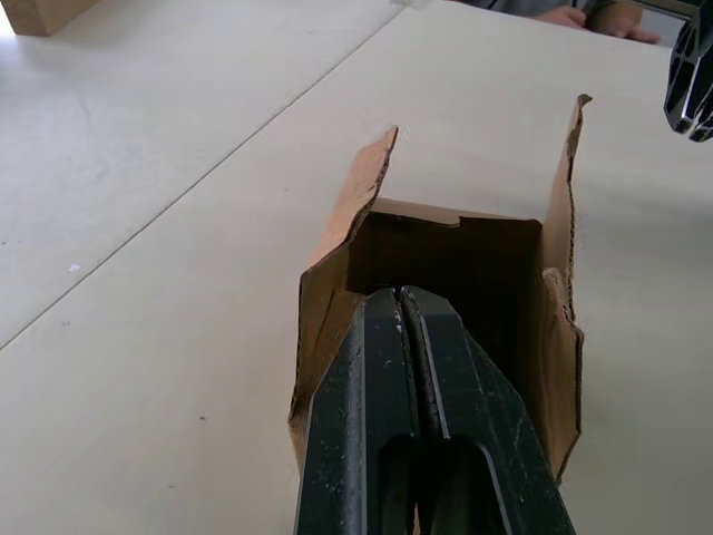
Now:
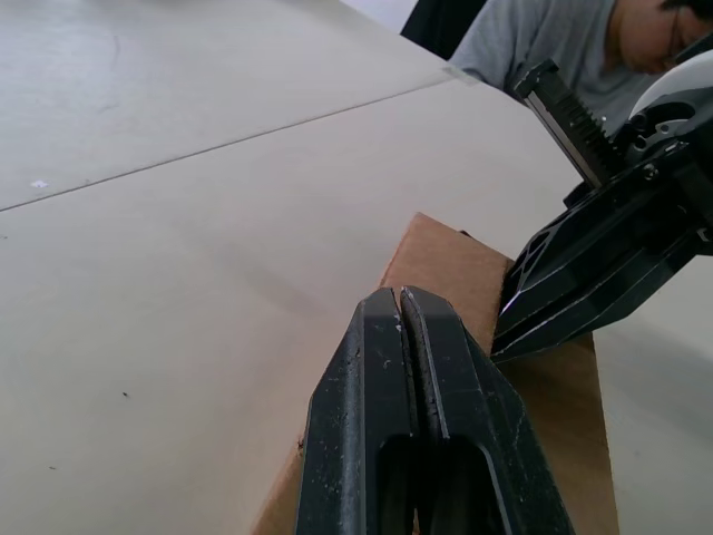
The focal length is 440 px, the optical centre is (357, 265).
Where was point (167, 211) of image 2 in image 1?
[183, 253]
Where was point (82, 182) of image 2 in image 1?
[107, 253]
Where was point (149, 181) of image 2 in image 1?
[159, 231]
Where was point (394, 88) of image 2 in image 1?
[349, 45]
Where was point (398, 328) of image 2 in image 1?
on the gripper
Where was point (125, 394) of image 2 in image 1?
[204, 420]
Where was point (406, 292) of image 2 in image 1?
on the gripper
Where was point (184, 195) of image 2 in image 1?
[192, 234]
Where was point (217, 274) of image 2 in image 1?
[243, 296]
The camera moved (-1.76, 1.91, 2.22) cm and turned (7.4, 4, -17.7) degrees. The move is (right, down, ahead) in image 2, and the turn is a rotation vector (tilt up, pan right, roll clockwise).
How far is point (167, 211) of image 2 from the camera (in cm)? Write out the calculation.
In image 1: (183, 253)
Lens distortion: small
Corrected for the turn = (183, 253) rotated by (-7.4, -4, 17.7) degrees = (151, 251)
Shift in y = 251 − 211 = 40 px
Pixels from centre = 251 − 265 = -14 px
Depth = (focal length × move down − pixels from centre × move ahead) / shift = (440 × 1.91 − (-14) × 2.22) / 40 = (840.4 − (-31.08)) / 40 = 871.48 / 40 = 21.8 cm
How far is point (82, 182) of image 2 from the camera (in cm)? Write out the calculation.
In image 1: (107, 253)
Lens distortion: small
Corrected for the turn = (107, 253) rotated by (-7.4, -4, 17.7) degrees = (74, 227)
Shift in y = 227 − 182 = 45 px
Pixels from centre = 227 − 265 = -38 px
Depth = (focal length × move down − pixels from centre × move ahead) / shift = (440 × 1.91 − (-38) × 2.22) / 45 = (840.4 − (-84.36)) / 45 = 924.76 / 45 = 20.6 cm
